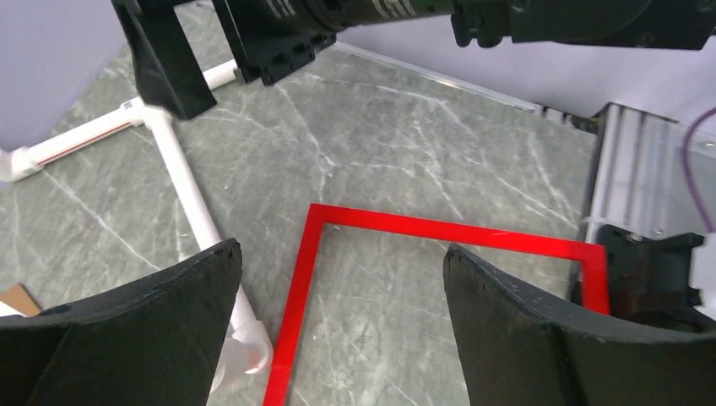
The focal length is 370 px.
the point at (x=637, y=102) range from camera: 50.3 centimetres
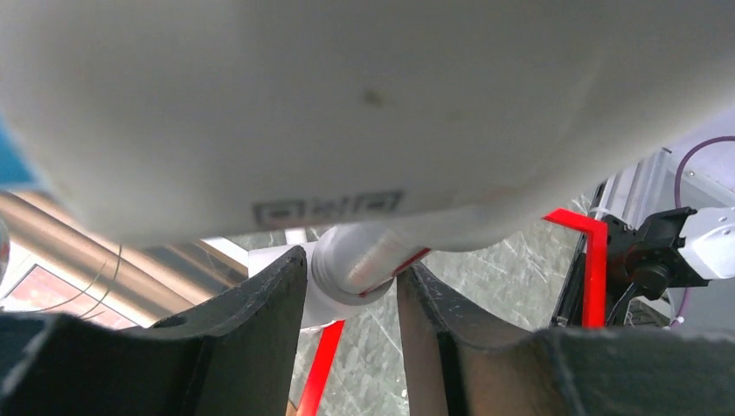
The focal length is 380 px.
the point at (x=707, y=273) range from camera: 39.3 centimetres
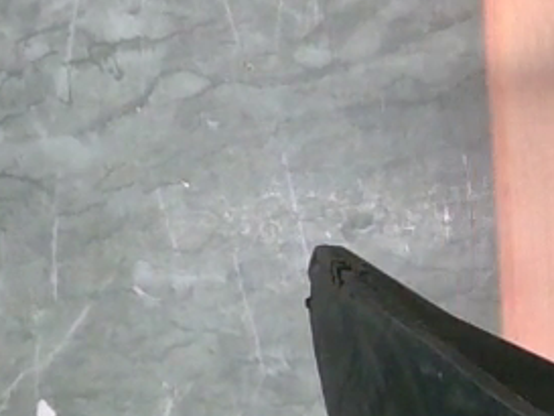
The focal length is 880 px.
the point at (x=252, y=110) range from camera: 24.1 centimetres
